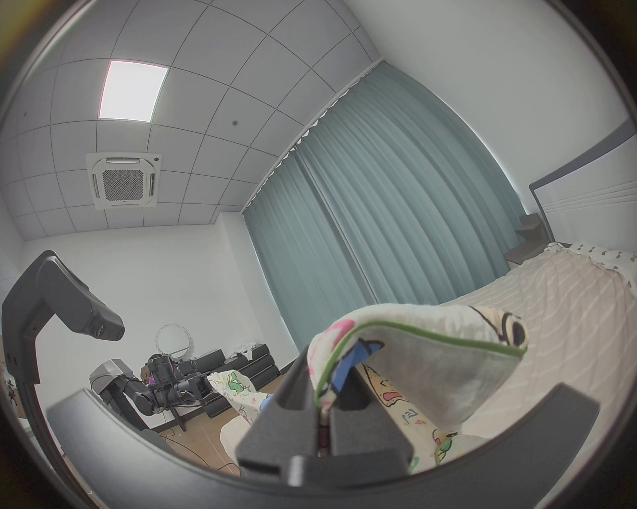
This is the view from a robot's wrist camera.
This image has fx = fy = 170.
Q1. I'd like the distance from the camera to point (307, 121). Measure in m.
A1. Point (307, 121) has a depth from the camera of 1.94 m.

Q2. Could you estimate how much farther point (317, 205) is from the camera than point (398, 180) in m?
A2. Point (317, 205) is farther from the camera than point (398, 180) by 0.59 m.

Q3. Estimate, in the real 3D scene, the distance from point (258, 312) to point (304, 337). Measure in m.
A3. A straight line from point (258, 312) to point (304, 337) would be 0.80 m long.

Q4. how far away is point (245, 344) from the camera in this shot
Measure in m.
A4. The distance from the camera to point (245, 344) is 2.34 m.

Q5. Which is closest to the camera between point (304, 337) and point (414, 229)?
A5. When point (304, 337) and point (414, 229) are compared by distance to the camera, the closer is point (414, 229).

